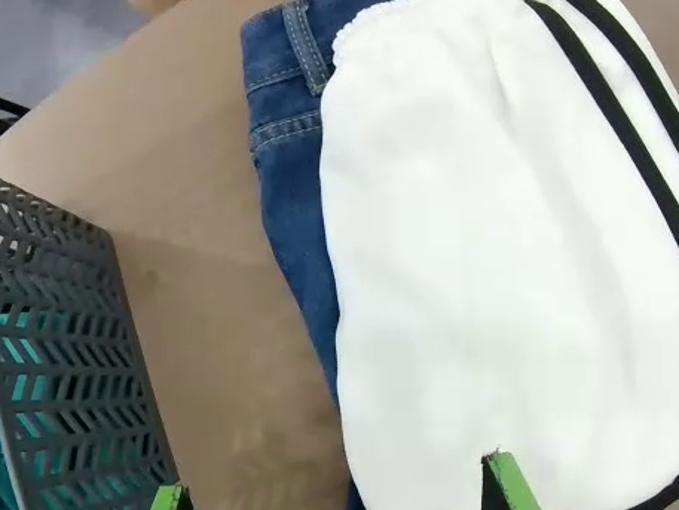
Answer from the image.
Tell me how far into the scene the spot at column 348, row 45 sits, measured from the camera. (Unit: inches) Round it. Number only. 10
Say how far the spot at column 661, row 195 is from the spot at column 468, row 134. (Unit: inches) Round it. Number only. 4
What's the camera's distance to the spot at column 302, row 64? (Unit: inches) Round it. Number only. 11
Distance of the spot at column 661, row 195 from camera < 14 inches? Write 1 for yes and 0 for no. 1
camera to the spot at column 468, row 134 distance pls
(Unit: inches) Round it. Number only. 9
